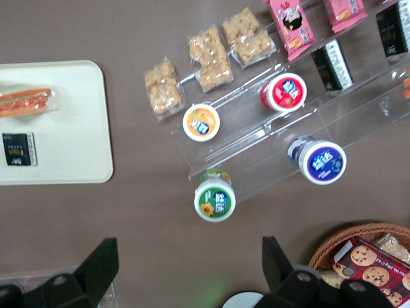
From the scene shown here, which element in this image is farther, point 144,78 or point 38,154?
point 38,154

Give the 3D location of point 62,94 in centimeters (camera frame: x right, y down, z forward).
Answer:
(-31.9, -13.1, 53.7)

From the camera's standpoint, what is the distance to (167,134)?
0.546m

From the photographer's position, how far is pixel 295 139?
0.383m

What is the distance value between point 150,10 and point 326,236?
63.1cm

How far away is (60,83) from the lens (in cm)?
53.3

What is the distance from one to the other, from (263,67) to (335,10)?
0.501 ft

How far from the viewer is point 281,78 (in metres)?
0.351

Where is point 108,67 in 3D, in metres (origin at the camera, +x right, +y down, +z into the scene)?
(-0.211, -0.186, 0.524)

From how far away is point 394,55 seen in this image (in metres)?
0.390

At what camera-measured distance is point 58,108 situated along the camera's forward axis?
54.4 centimetres

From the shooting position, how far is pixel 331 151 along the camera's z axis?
0.306m

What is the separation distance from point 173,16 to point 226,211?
0.406 meters

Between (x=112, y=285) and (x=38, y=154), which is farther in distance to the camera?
(x=112, y=285)

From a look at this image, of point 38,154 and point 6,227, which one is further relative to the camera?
point 6,227

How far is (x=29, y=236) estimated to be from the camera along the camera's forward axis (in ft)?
1.990

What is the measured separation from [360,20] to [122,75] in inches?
18.45

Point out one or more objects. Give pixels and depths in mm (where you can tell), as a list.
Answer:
- green gum (215,198): 323 mm
- rack (269,144)
- tray (71,141): 556 mm
